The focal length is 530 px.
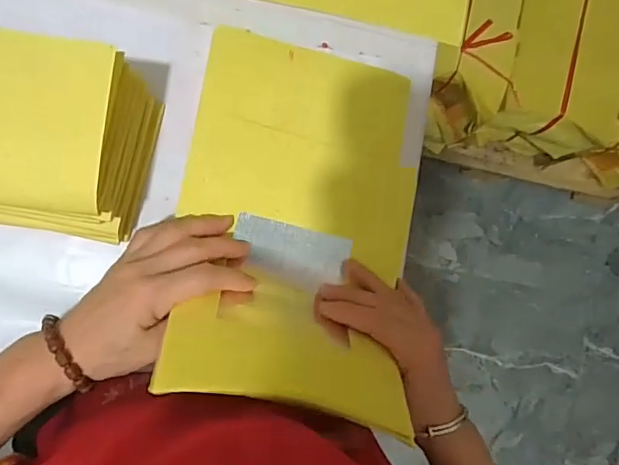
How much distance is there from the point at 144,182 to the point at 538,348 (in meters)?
1.35

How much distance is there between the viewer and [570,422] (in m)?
1.49

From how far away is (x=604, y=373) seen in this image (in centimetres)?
150.3

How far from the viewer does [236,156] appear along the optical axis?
16.06 inches

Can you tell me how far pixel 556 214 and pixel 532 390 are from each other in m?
0.50

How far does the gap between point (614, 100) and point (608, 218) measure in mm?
425

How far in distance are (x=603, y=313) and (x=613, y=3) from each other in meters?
0.82

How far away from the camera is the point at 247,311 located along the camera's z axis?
1.134 feet

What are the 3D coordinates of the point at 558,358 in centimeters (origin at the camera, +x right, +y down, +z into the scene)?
(70.4, 35.6, 149.0)

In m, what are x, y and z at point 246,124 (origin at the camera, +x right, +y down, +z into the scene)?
(-0.049, -0.083, 0.408)

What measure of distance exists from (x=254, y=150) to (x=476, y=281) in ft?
3.84

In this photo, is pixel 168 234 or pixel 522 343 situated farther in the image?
pixel 522 343

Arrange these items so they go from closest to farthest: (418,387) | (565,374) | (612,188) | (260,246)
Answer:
(418,387), (260,246), (612,188), (565,374)

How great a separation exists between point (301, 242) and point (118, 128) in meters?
0.15

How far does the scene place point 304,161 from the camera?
420 mm

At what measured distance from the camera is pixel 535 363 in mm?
1474

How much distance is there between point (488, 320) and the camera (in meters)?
1.46

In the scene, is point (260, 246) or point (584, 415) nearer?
point (260, 246)

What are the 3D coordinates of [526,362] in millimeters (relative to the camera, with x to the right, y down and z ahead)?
(604, 361, 1465)

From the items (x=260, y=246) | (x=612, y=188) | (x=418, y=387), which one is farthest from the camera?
(x=612, y=188)

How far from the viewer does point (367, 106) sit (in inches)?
16.52

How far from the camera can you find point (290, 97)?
1.360ft

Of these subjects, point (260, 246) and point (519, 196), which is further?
point (519, 196)
